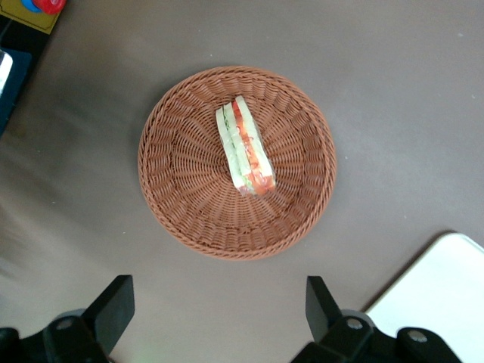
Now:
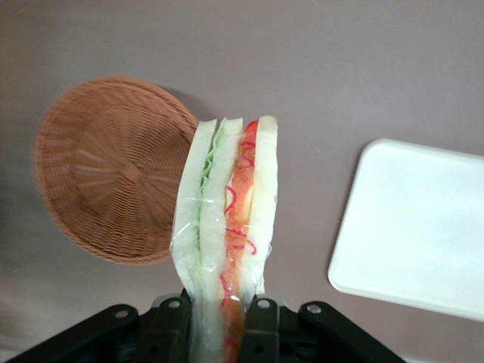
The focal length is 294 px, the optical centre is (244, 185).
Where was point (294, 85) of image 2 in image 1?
[418, 157]
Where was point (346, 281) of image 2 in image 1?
hidden
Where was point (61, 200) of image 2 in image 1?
[154, 160]
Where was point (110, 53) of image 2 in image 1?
[273, 45]
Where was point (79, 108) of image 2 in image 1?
[224, 85]
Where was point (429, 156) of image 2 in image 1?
out of view
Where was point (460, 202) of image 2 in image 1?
out of view
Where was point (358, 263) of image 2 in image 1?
[385, 324]
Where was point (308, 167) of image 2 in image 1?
[389, 229]
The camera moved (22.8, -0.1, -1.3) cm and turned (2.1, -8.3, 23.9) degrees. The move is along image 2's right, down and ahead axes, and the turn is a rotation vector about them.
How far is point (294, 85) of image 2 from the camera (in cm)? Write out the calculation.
Same point in image 1: (418, 157)
Lens distortion: small
With the camera's turn undone = (418, 157) rotated by (-2.1, 8.3, -23.9) degrees = (451, 82)
Disparity in x = 451 - 294 = 157 px
Pixels from centre = 451 - 244 = 207 px
Depth = (focal length * move right - pixels from centre * move ahead) / disparity = (294 * 22.8 - 207 * (-1.3)) / 157 = (6703.2 - (-269.1)) / 157 = 6972.3 / 157 = 44.4 cm
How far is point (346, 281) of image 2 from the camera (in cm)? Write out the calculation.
Same point in image 1: hidden, so can't triangulate
Depth: about 51.3 cm
